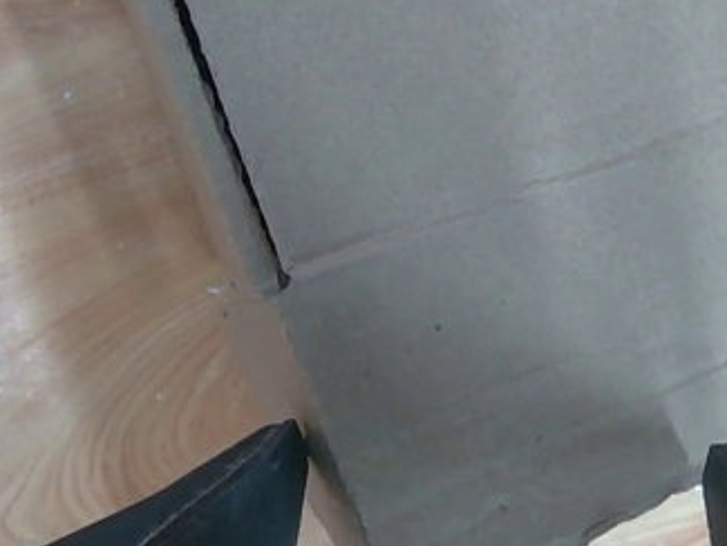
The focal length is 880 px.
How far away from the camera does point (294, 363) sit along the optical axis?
136mm

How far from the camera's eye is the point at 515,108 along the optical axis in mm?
139

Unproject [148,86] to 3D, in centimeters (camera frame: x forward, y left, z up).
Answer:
(19.3, 4.3, 3.8)

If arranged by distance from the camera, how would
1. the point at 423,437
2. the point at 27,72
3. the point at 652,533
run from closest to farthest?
the point at 423,437 → the point at 27,72 → the point at 652,533

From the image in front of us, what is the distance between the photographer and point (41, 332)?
0.193m

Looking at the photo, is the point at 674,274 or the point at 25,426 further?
the point at 25,426

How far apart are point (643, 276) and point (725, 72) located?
0.039 meters

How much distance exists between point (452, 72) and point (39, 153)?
0.312ft

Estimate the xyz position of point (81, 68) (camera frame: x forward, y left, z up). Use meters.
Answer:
(0.190, 0.056, 0.041)

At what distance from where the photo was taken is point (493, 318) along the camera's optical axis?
139 mm

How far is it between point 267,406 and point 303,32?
0.093 m

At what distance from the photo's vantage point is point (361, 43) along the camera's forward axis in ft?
0.436

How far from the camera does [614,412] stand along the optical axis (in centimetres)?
14.4

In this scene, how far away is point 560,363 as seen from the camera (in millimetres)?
141

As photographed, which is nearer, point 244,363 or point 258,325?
point 258,325

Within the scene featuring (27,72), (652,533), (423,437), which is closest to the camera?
(423,437)

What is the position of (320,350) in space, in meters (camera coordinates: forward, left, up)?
(0.133, 0.006, -0.012)

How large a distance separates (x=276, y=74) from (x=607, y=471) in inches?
3.27

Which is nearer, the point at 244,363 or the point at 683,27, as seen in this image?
the point at 683,27

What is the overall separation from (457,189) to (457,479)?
0.152ft

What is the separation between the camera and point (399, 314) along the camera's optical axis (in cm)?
13.5

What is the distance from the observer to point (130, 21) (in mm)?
190

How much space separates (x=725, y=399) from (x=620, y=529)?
9.7 cm
